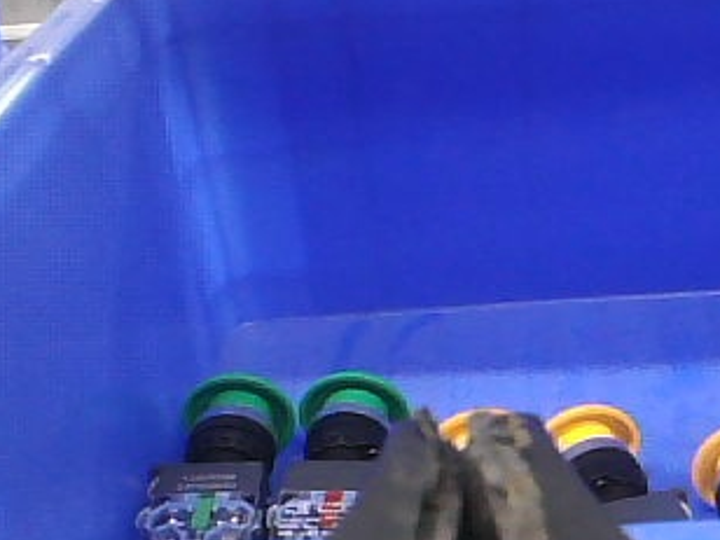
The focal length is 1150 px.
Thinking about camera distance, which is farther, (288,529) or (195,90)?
(195,90)

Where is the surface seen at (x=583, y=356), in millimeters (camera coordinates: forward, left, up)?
(430, -84, -33)

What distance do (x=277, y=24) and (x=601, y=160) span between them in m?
0.13

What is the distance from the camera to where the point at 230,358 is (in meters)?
0.45

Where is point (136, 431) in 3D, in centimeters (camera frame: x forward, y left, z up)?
(36.2, 6.8, -4.9)

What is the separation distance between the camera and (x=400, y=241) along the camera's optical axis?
449mm

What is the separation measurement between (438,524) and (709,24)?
1.119 feet

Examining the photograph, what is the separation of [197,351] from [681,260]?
0.19 metres

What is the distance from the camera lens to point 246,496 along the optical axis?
34.8cm

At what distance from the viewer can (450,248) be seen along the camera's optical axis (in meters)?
0.45

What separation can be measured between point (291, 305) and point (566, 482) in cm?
37.2

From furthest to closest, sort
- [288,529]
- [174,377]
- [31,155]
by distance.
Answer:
[174,377] > [288,529] > [31,155]

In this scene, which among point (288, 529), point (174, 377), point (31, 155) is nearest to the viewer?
point (31, 155)

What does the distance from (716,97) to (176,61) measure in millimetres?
194

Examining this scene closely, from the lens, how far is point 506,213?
1.443 ft

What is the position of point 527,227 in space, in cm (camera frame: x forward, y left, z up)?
(44.3, -6.5, 1.6)

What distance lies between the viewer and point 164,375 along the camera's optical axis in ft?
1.28

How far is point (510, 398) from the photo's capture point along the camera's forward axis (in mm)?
416

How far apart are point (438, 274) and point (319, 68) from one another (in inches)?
3.83

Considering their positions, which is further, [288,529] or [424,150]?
[424,150]

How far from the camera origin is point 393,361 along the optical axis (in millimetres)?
441

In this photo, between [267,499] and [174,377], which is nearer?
[267,499]

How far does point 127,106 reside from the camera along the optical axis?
1.226 ft
